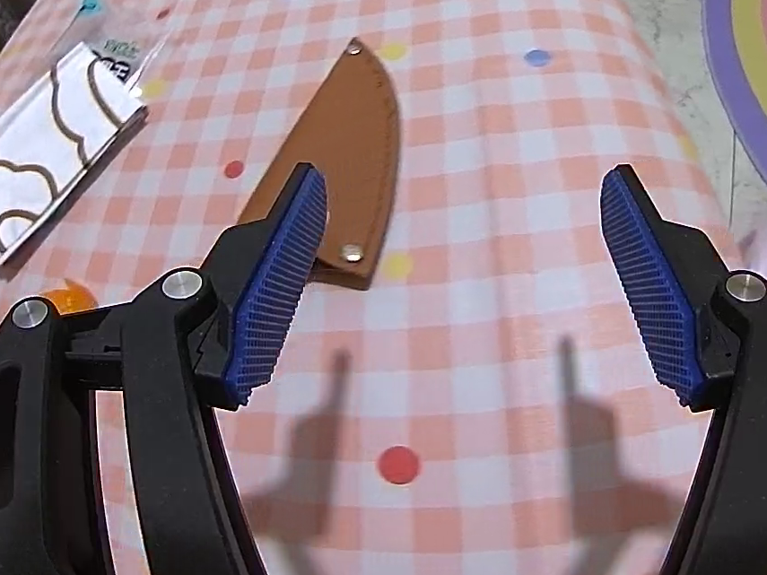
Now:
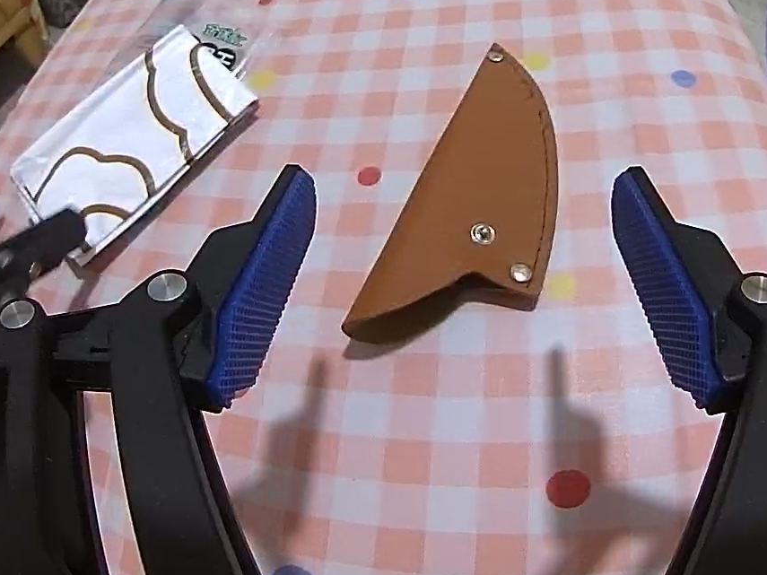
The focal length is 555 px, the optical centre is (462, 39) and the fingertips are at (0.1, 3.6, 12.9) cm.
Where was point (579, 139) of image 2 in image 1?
[427, 123]
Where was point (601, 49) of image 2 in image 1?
[458, 35]
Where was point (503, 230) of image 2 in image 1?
[337, 212]
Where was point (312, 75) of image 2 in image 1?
[195, 80]
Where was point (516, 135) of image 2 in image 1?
[363, 123]
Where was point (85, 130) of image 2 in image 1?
[2, 144]
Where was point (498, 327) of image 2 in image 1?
[335, 306]
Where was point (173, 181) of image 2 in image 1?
[73, 185]
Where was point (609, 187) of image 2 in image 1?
[452, 169]
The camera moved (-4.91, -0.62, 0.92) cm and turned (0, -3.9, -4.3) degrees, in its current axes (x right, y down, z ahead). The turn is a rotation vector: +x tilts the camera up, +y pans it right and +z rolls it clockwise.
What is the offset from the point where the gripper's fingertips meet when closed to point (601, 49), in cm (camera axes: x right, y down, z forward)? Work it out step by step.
Same point in image 1: (458, 35)
Lens distortion: small
With the camera's turn undone = (458, 35) rotated by (0, 3.9, 4.3) degrees = (496, 36)
Disparity in x = 496 - 601 = -105 px
Pixels from centre = 496 - 462 = 34 px
Depth = (focal length * move right - pixels from centre * move ahead) / disparity = (555 * (-4.91) - 34 * 0.92) / (-105) = (-2725.05 - 31.28) / (-105) = -2756.33 / (-105) = 26.3 cm
Right of the camera ≈ 6.8 cm
Down from the camera ≈ 0.5 cm
From the fingertips = (right, down, depth) - fingertips = (6.8, 0.5, 26.3) - (0.1, 3.6, 12.9) = (6.7, -3.1, 13.4) cm
Is that point where the fingertips would close? no
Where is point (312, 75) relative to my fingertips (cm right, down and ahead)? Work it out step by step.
Same point in image 1: (195, 80)
Lens distortion: too large to triangulate
Depth ≈ 26.7 cm
Right of the camera ≈ -7.4 cm
Down from the camera ≈ 1.8 cm
From the fingertips = (right, down, depth) - fingertips = (-7.4, 1.8, 26.7) - (0.1, 3.6, 12.9) = (-7.5, -1.8, 13.8) cm
Is that point where the fingertips would close? no
